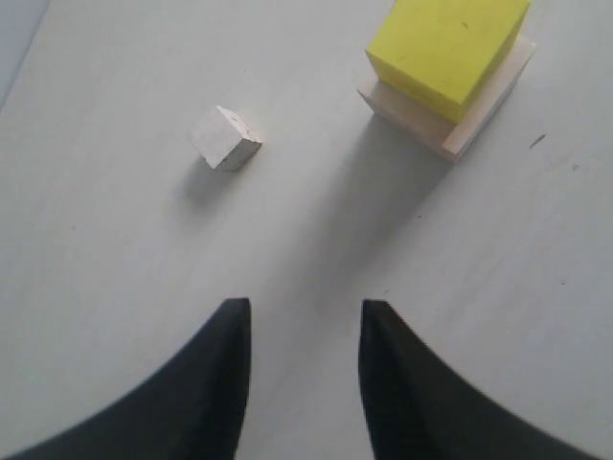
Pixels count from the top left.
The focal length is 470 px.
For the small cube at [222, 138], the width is 5.2 cm.
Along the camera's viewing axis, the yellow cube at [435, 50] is 24.6 cm out.
